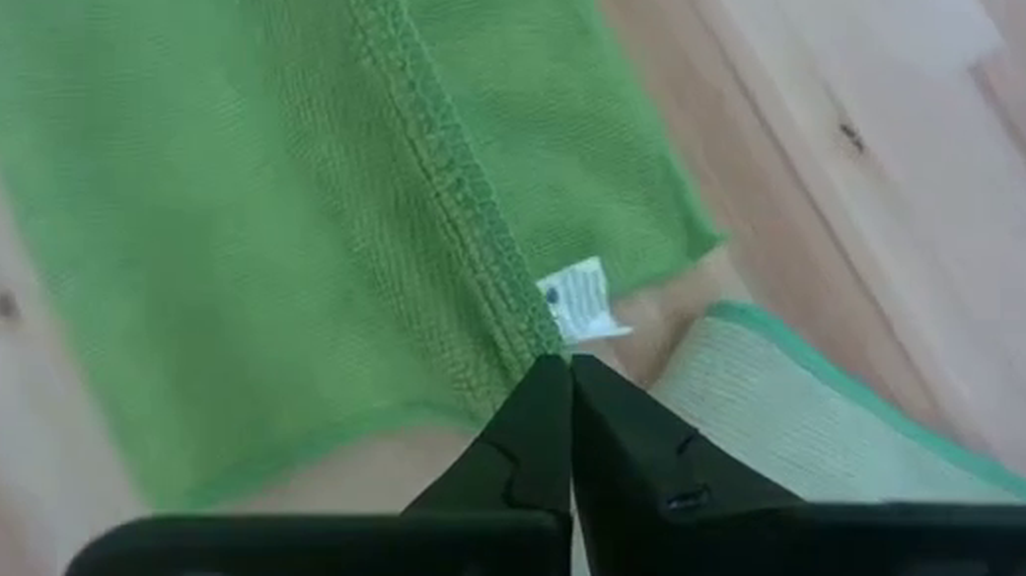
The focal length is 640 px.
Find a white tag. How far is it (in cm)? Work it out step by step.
Position in the image: (581, 300)
Edge pixels: (565, 266), (598, 338)
Span in pixels = √((598 − 565)² + (338 − 266)²) = 79 px
Actual span ≈ 2.1 cm
Distance from the camera = focal length × actual span / span in pixels = 640 × 2.1 / 79 = 17.0 cm
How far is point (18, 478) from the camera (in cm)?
14.2
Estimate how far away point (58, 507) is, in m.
0.143
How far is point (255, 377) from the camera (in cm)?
15.4
